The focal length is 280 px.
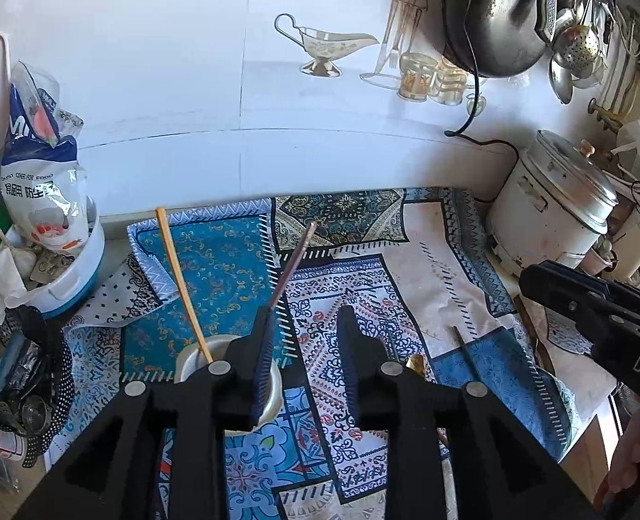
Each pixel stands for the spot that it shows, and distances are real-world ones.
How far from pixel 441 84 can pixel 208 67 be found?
0.34m

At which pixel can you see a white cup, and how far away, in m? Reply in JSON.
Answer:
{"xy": [194, 357], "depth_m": 0.225}

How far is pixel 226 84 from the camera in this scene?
284 mm

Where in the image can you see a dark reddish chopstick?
[293,267]

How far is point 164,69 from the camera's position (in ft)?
0.79

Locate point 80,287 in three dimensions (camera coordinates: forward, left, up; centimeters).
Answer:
(25.8, 29.6, -4.0)

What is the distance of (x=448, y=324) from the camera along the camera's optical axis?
1.331ft

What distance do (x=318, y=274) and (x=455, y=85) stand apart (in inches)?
14.82

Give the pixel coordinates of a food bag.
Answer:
[42, 204]

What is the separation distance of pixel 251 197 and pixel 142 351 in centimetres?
28.1

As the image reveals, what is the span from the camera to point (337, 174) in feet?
1.45

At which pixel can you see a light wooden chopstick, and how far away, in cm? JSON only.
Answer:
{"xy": [180, 278], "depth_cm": 21.0}

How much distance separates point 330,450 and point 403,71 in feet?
1.62

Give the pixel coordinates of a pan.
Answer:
(495, 10)

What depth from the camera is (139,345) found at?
0.981 ft

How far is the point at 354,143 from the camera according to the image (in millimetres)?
403

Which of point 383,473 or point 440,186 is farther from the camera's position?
point 440,186

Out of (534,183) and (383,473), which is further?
(534,183)

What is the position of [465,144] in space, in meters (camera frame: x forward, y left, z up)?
(0.453, -0.277, 0.213)

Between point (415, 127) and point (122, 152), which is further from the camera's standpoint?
point (415, 127)

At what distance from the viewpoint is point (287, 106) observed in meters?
0.33

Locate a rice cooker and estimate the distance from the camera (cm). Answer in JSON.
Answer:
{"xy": [550, 209], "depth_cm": 37.7}

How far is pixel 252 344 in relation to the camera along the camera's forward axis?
9.9 centimetres
